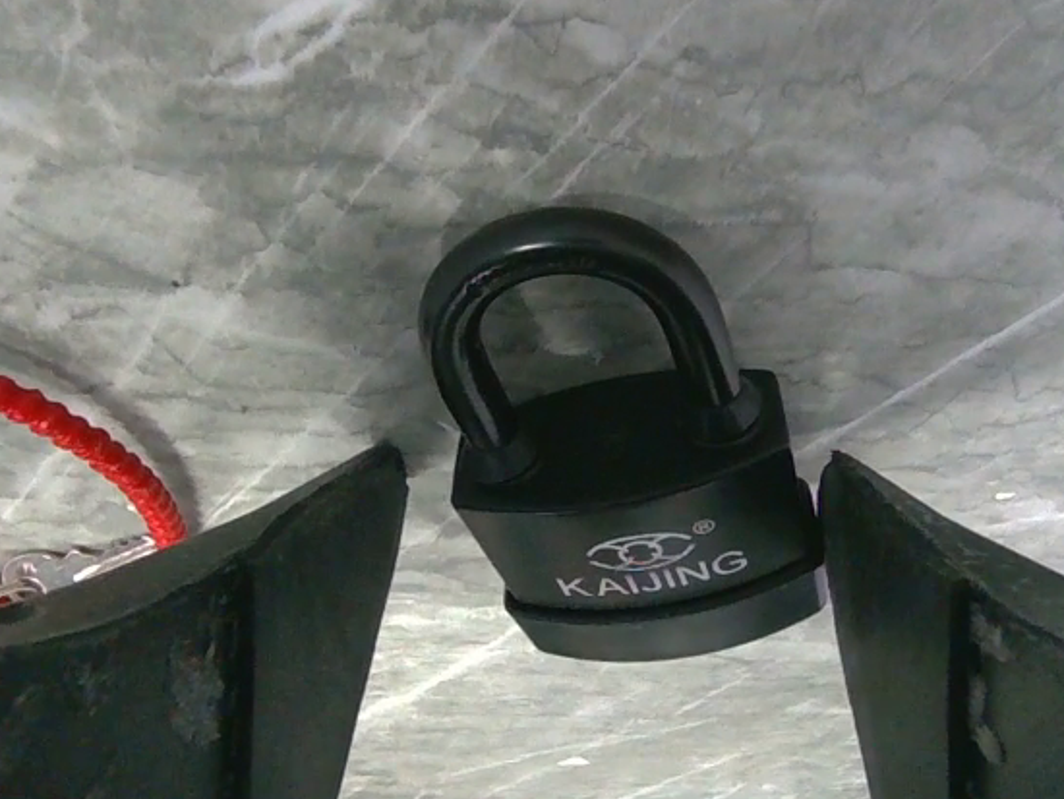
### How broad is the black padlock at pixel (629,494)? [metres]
0.053 m

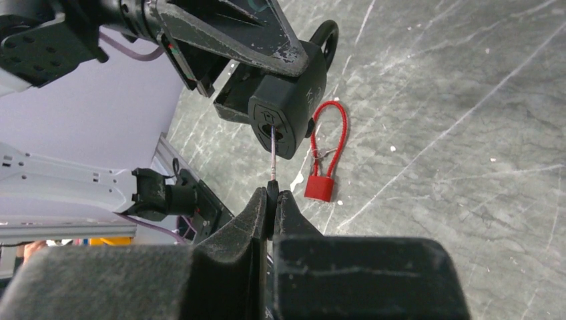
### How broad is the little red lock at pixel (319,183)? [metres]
0.035 m

